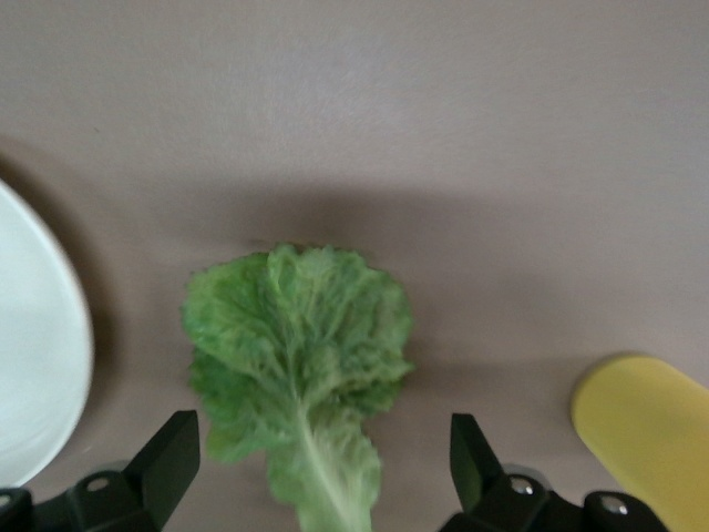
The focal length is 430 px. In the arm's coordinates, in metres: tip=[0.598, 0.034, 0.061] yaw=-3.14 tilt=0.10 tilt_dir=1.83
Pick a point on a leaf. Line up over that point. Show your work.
Leaf: pixel (296, 338)
Going straight down, the gripper lands at: (331, 368)
Gap right in the picture ≈ -0.017 m
Gap up in the picture ≈ 0.014 m
Picture right, in the arm's axes = (cos(yaw), sin(yaw)) = (cos(-3.14), sin(-3.14)) = (-1.000, -0.002)
Picture up, in the arm's axes = (-sin(yaw), cos(yaw)) = (0.002, -1.000)
Move = gap right * picture right + gap up * picture up = -0.017 * (-1.000, -0.002) + 0.014 * (0.002, -1.000) = (0.017, -0.014) m
Target = tip + move = (0.598, 0.034) + (0.017, -0.014) = (0.615, 0.020) m
Length of the move = sqrt(0.017^2 + (-0.014)^2) = 0.022 m
Lined up before the move (within 0.02 m)? 0.022 >= 0.02, so no
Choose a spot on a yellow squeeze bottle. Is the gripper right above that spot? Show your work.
Yellow squeeze bottle: pixel (643, 436)
Going straight down, the gripper lands at: (331, 368)
Gap right in the picture ≈ 0.140 m
Gap up in the picture ≈ -0.022 m
Picture right, in the arm's axes = (cos(yaw), sin(yaw)) = (cos(-3.14), sin(-3.14)) = (-1.000, -0.002)
Picture up, in the arm's axes = (-sin(yaw), cos(yaw)) = (0.002, -1.000)
Move = gap right * picture right + gap up * picture up = 0.140 * (-1.000, -0.002) + (-0.022) * (0.002, -1.000) = (-0.140, 0.022) m
Target = tip + move = (0.598, 0.034) + (-0.140, 0.022) = (0.458, 0.056) m
Length of the move = sqrt((-0.140)^2 + 0.022^2) = 0.142 m
Lined up (within 0.02 m)? 0.142 >= 0.02, so no
